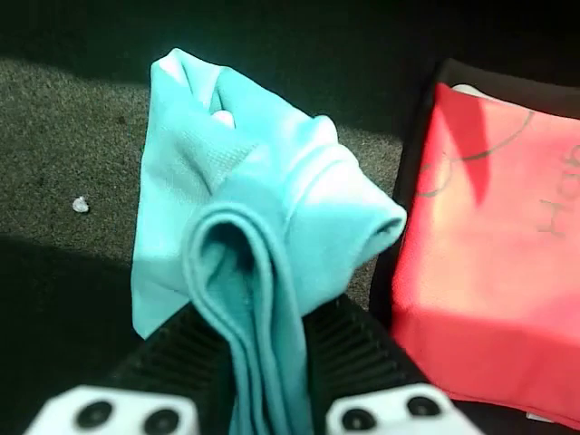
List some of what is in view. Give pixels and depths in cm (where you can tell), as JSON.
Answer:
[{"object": "dark garment", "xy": [427, 108]}, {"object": "teal shirt", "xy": [272, 180]}, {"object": "red shirt", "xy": [488, 272], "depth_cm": 19.2}]

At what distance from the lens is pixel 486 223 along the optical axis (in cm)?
19.2

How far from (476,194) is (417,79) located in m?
0.084

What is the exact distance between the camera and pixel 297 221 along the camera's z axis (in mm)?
114

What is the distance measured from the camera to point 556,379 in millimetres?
195

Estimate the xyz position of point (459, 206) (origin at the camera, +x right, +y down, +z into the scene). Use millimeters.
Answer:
(74, -6, 193)

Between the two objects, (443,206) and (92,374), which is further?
(92,374)

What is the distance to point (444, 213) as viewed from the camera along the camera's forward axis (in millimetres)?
193

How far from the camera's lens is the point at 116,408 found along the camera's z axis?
0.242 ft

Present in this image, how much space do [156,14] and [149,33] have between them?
0.036 ft

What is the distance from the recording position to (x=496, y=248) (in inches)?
7.55

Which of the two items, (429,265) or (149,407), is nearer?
(149,407)

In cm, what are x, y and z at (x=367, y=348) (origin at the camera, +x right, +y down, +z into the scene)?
(1.6, 3.1, 9.7)

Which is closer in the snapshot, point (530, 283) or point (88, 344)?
point (530, 283)

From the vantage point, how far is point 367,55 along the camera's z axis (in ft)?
0.771

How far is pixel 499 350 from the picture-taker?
0.635ft

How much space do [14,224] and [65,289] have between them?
47 mm

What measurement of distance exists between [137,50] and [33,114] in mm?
68
